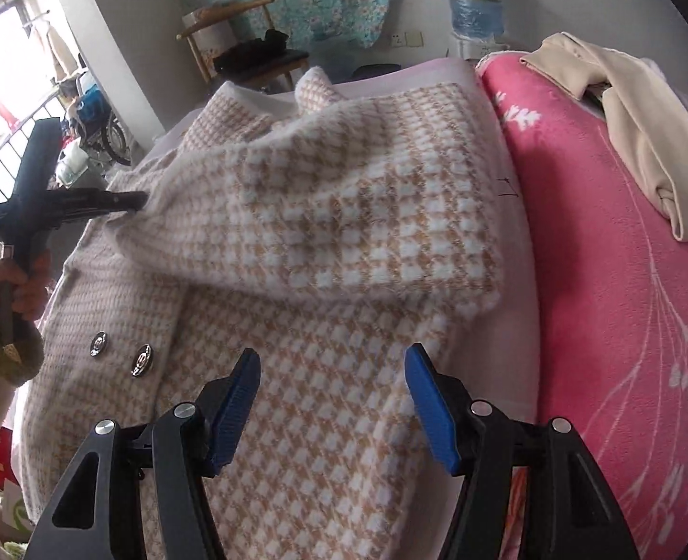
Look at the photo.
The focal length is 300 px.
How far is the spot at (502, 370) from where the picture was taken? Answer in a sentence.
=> It's roughly 13 centimeters from the lens.
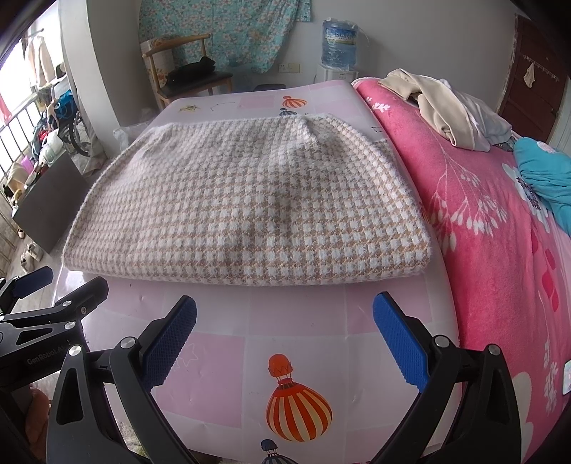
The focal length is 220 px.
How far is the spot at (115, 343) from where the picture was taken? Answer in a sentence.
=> It's roughly 18 centimeters from the lens.
